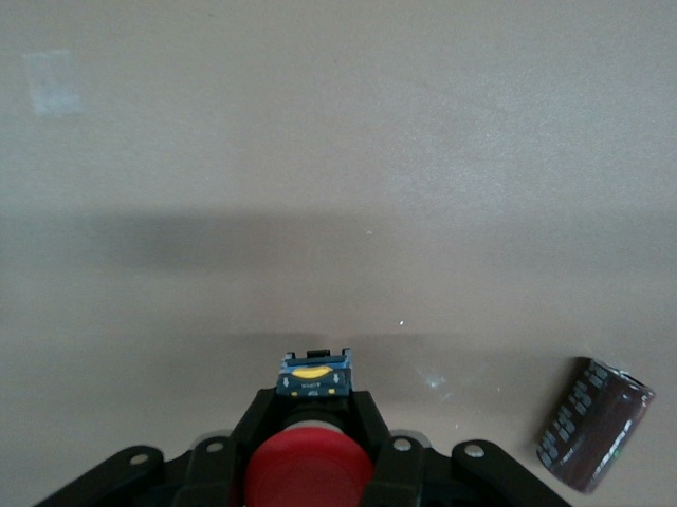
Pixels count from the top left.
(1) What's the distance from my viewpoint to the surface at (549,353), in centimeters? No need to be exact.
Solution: 22
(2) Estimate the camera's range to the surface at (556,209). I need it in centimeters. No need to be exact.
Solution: 21
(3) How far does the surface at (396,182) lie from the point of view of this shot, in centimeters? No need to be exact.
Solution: 21
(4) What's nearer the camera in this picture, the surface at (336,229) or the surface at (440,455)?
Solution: surface at (440,455)
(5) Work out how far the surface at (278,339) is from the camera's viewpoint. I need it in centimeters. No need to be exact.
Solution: 22
